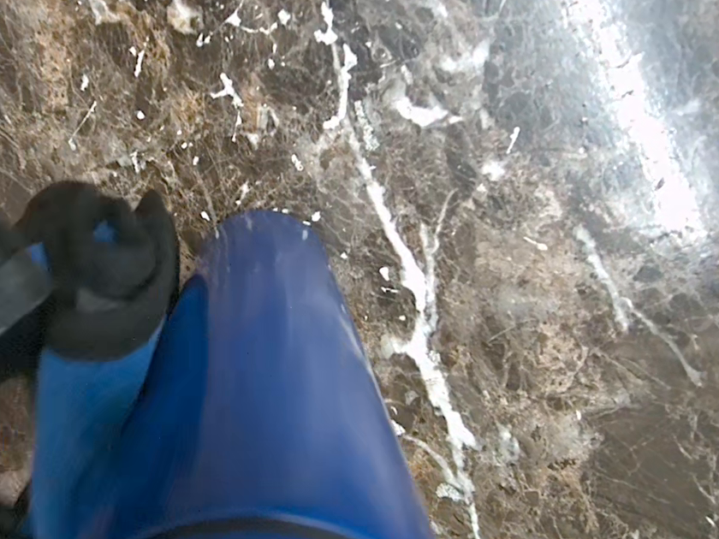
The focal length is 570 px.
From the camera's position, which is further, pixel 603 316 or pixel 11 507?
pixel 603 316

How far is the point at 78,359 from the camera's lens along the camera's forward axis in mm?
99

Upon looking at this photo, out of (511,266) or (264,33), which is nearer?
(264,33)

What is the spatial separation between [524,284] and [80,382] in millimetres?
205

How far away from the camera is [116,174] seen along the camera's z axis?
0.250m

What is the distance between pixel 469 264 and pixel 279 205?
86 millimetres

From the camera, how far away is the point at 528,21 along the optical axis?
0.240m

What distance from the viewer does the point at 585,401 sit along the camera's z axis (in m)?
0.278

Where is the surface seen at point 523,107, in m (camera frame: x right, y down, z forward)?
(0.063, -0.062, 0.247)

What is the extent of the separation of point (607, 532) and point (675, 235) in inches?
5.17

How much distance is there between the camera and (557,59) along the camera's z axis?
24.3 cm

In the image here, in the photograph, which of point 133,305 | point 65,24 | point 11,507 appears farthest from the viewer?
point 65,24

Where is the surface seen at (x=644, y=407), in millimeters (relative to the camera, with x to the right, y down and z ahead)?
(119, 55, 279)

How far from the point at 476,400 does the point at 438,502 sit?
0.174 feet

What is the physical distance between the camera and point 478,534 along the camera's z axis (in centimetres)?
29.6

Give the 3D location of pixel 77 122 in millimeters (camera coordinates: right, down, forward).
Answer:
(-131, -64, 245)

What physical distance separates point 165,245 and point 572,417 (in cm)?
22.1

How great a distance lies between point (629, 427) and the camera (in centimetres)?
28.2

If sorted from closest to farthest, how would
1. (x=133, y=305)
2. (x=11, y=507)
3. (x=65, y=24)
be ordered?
(x=133, y=305) → (x=11, y=507) → (x=65, y=24)

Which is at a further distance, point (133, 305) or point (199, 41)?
point (199, 41)

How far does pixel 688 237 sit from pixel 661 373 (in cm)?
5.6

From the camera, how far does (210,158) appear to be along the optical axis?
0.250 metres

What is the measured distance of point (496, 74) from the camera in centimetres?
24.4
